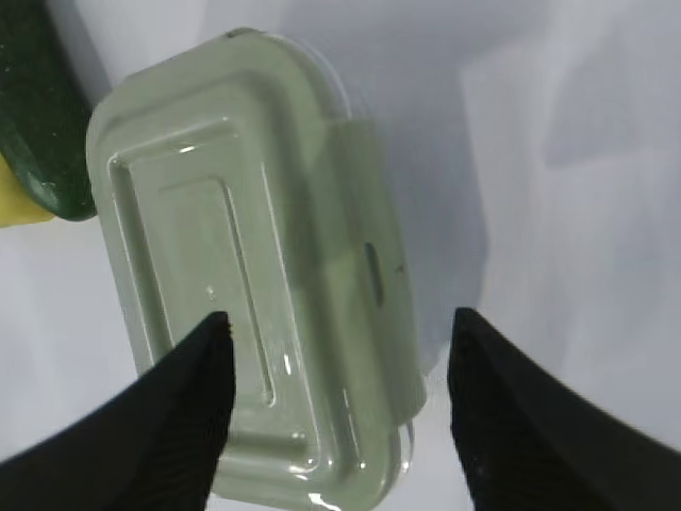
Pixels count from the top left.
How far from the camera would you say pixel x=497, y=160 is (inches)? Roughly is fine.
7
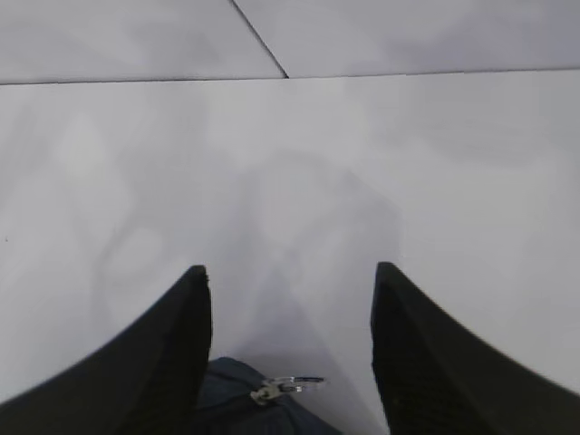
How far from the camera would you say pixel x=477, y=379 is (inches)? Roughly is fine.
3
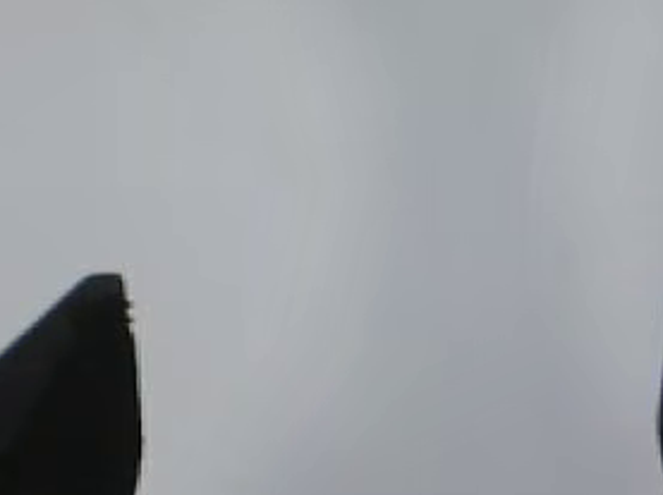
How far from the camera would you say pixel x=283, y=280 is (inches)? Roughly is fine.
13
